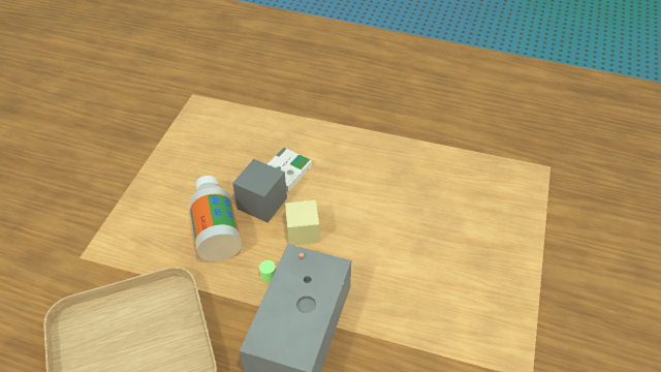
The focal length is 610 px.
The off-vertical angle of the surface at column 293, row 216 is 90°.
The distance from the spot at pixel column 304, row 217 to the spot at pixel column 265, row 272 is 88 millimetres.
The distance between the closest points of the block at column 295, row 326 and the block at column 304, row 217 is 39 millimetres.
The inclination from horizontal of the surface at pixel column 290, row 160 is 0°.
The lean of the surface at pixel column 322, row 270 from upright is 90°.
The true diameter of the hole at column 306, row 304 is 22 millimetres.
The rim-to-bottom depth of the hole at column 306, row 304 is 6 millimetres.
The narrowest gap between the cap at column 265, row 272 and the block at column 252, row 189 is 76 millimetres.
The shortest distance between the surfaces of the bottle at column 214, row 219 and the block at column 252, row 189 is 6 millimetres.
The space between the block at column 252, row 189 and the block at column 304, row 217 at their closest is 22 millimetres.
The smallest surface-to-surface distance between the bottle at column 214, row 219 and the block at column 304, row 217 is 62 millimetres.
